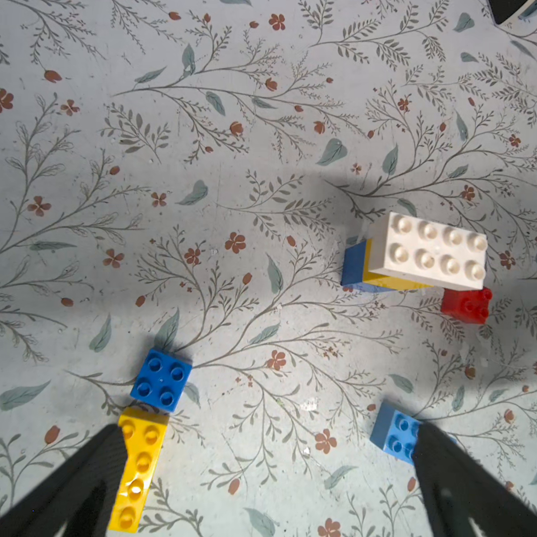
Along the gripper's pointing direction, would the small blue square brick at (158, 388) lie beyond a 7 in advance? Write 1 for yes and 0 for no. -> 0
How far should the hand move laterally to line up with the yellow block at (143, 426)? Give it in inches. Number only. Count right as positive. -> -3.3
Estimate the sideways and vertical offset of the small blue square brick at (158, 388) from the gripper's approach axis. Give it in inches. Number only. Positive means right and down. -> -2.9, 2.9
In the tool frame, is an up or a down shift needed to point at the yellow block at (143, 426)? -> down
